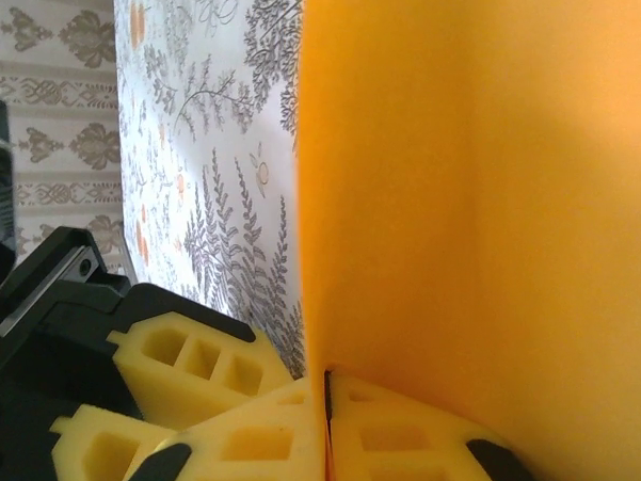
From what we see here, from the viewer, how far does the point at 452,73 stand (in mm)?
68

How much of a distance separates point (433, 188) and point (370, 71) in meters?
0.027

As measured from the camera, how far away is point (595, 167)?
0.168 ft

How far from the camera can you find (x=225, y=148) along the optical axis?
0.569 ft

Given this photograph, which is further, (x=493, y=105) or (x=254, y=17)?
(x=254, y=17)

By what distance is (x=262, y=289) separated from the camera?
5.99 inches

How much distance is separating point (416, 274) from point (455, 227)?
0.013 meters

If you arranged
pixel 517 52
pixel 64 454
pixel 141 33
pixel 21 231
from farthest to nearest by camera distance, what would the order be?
1. pixel 21 231
2. pixel 141 33
3. pixel 64 454
4. pixel 517 52

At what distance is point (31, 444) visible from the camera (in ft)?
0.294

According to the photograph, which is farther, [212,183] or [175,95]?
[175,95]

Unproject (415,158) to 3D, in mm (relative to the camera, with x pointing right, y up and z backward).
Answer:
(17, 15, -76)

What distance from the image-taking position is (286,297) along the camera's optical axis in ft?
0.444

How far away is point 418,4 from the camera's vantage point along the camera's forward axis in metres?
0.071

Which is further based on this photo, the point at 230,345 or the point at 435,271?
the point at 230,345

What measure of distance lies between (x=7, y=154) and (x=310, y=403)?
0.076 meters

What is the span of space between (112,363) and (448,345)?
0.277 feet

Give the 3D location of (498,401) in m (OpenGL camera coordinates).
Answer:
(0.029, -0.026, -0.067)

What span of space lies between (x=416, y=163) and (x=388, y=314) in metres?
0.031

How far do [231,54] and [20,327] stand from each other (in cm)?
11.4

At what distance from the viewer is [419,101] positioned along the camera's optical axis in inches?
2.92

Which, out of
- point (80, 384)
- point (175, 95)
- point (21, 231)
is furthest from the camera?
point (21, 231)

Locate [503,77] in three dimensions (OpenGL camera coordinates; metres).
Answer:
(0.027, 0.024, -0.060)

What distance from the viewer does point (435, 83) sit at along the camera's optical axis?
7.1 cm
